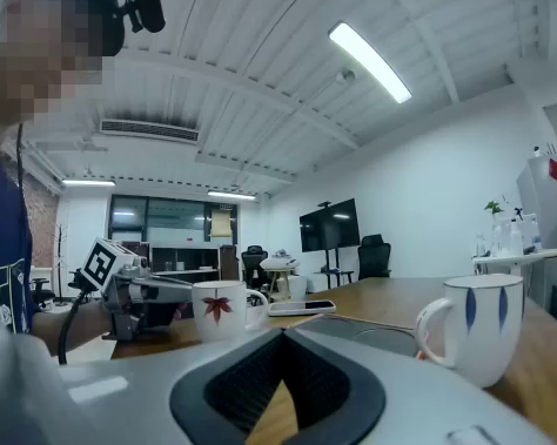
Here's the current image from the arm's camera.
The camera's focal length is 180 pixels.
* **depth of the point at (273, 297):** 3.06 m
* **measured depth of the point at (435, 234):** 1.79 m
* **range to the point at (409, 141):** 2.17 m
